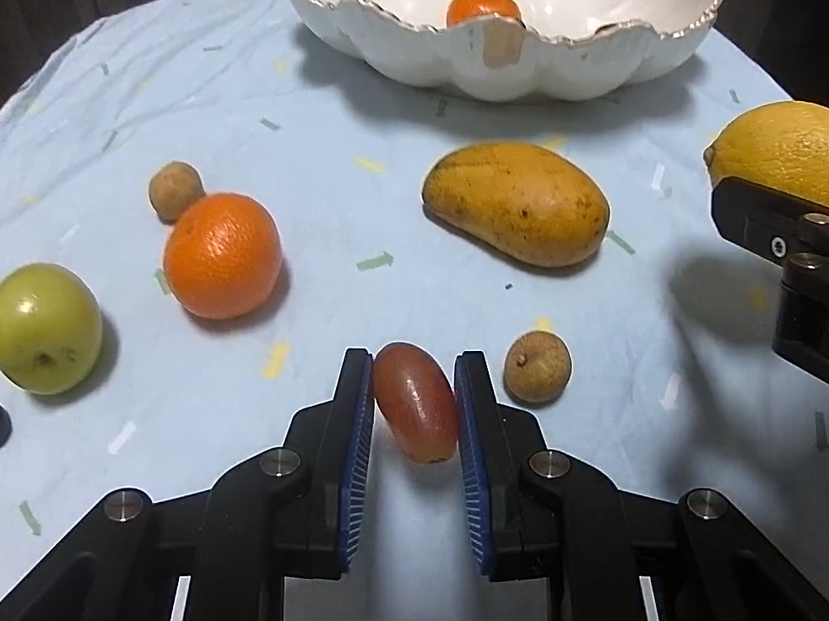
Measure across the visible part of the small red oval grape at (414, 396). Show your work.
True size ≈ 3.0 cm
Endpoints: (387, 344), (447, 460)
Size in pixels = √((447 - 387)² + (460 - 344)²) = 131 px
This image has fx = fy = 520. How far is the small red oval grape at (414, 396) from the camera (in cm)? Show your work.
Depth = focal length · true size / size in pixels = 520 · 3.0 / 131 = 11.9 cm
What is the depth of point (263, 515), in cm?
6.5
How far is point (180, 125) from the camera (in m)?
0.27
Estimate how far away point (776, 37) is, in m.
0.63
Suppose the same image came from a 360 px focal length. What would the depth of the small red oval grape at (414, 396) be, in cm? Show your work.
Depth = focal length · true size / size in pixels = 360 · 3.0 / 131 = 8.2 cm
